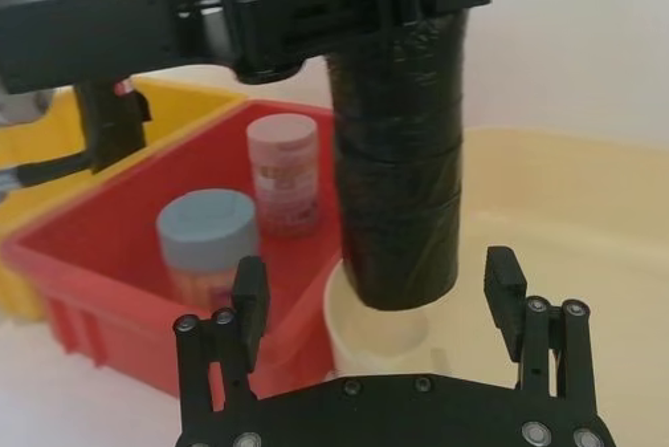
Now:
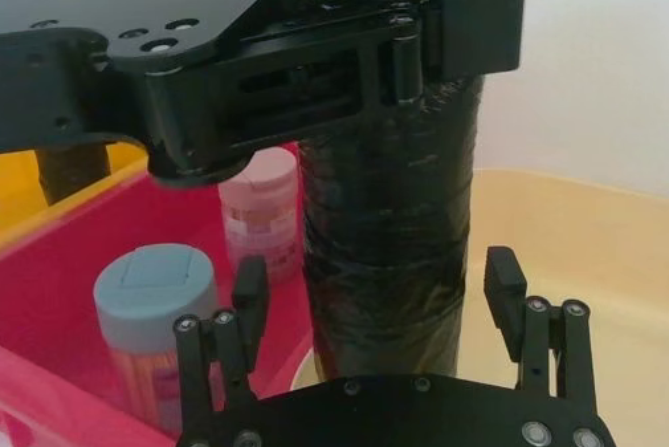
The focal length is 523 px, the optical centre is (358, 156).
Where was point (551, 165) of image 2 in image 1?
[543, 124]
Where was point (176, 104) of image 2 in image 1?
[258, 22]
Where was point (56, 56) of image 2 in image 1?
[166, 2]
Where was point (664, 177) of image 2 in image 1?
[644, 128]
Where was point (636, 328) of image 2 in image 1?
[621, 259]
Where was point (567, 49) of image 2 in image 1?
[552, 17]
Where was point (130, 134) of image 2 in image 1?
[212, 56]
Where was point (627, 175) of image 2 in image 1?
[611, 129]
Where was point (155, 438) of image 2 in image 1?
hidden
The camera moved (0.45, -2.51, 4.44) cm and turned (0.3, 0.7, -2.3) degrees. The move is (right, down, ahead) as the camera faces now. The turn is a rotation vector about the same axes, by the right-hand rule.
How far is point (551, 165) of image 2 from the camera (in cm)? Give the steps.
In image 1: (543, 124)
Lens distortion: small
Without the rotation = (543, 124) rotated by (-0.3, -0.7, 2.3) degrees = (537, 134)
Shift in y = 134 - 165 = -31 px
Pixels from centre = 134 - 156 = -22 px
Depth = (focal length * move down - pixels from centre * move ahead) / shift = (523 * (-2.51) - (-22) * 4.44) / (-31) = (-1312.73 - (-97.68)) / (-31) = -1215.05 / (-31) = 39.2 cm
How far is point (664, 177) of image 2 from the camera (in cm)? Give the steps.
In image 1: (644, 128)
Lens distortion: small
Without the rotation = (644, 128) rotated by (-0.3, -0.7, 2.3) degrees = (637, 142)
Shift in y = 142 - 177 = -35 px
Pixels from centre = 142 - 156 = -14 px
Depth = (focal length * move down - pixels from centre * move ahead) / shift = (523 * (-2.51) - (-14) * 4.44) / (-35) = (-1312.73 - (-62.16)) / (-35) = -1250.57 / (-35) = 35.7 cm
